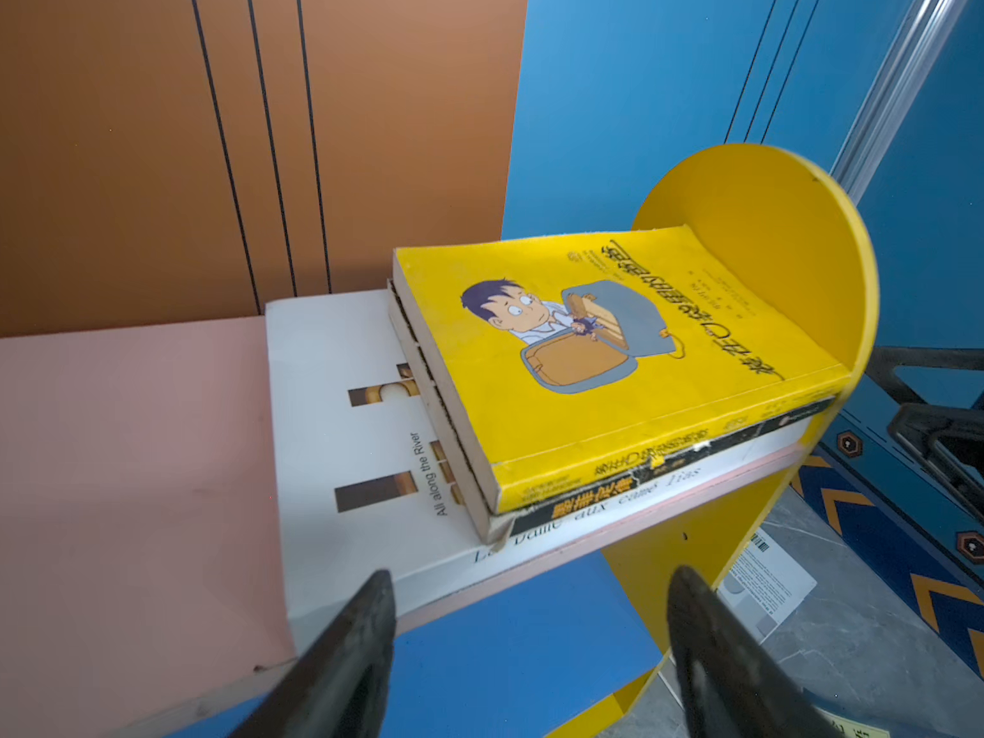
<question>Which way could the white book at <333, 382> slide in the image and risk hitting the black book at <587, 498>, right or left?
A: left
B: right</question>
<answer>B</answer>
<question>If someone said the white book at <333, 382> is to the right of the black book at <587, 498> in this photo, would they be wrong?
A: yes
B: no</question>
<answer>A</answer>
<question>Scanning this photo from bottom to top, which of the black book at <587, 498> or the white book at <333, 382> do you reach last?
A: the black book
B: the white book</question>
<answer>B</answer>
